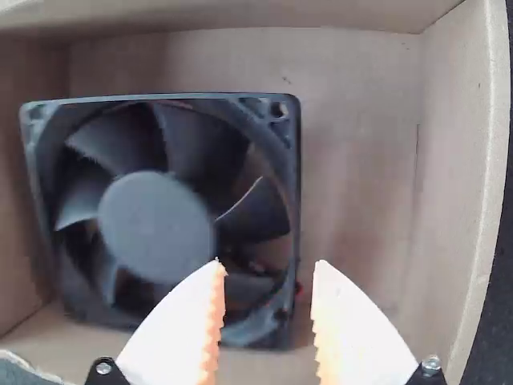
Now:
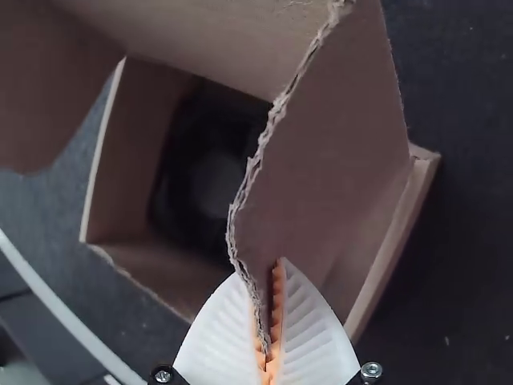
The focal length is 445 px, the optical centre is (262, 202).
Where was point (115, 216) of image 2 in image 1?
[12, 294]
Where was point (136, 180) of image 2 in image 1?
[19, 231]
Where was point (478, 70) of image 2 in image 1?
out of view
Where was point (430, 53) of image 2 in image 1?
out of view
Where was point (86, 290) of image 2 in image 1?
out of view
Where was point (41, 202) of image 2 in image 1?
out of view
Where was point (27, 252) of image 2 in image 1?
out of view
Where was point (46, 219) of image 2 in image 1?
out of view
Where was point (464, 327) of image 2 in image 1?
out of view
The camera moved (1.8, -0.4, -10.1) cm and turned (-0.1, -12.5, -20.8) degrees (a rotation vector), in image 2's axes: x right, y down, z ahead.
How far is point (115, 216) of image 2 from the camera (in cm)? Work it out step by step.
Same point in image 1: (12, 294)
Lens distortion: too large to triangulate
Depth by eye ≈ 27.9 cm
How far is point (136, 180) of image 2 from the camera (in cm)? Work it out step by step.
Same point in image 1: (19, 231)
Lens distortion: too large to triangulate
Depth by eye ≈ 28.4 cm
